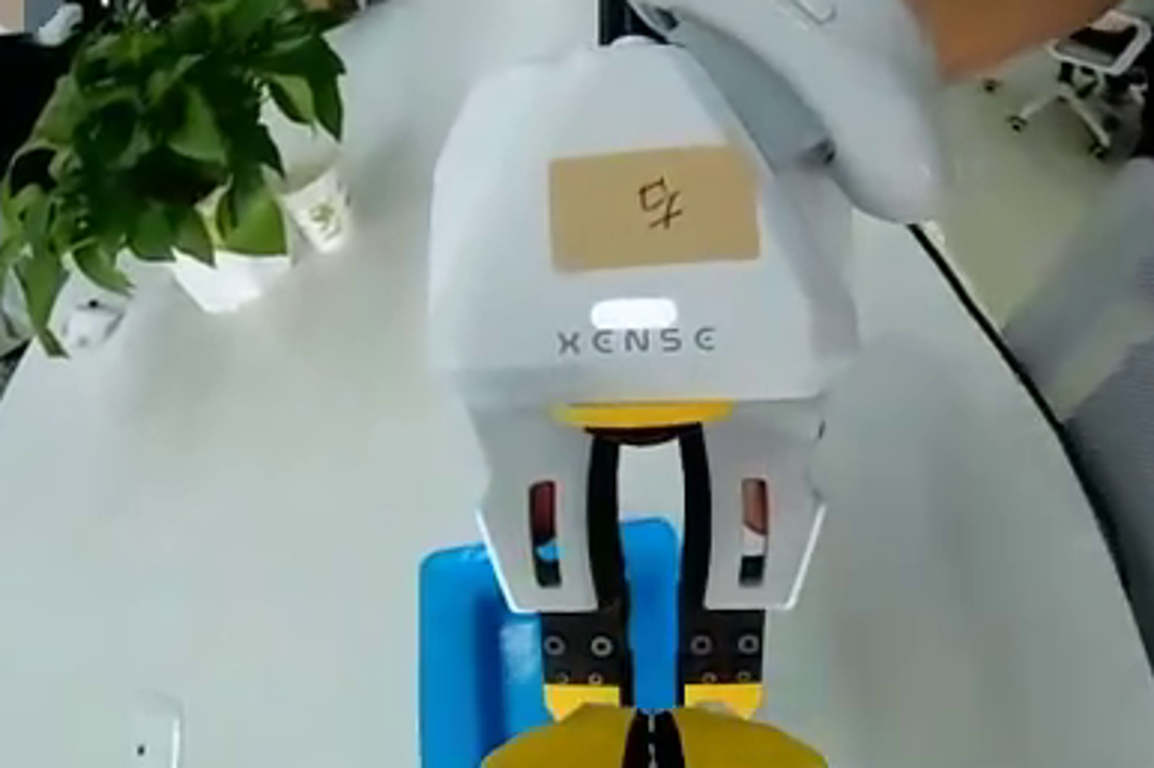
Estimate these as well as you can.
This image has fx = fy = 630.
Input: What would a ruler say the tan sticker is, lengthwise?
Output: 25 millimetres
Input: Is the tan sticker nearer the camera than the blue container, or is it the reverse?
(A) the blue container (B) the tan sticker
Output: (B)
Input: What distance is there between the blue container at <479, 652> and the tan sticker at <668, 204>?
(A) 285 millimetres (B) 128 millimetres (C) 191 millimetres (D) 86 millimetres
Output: (A)
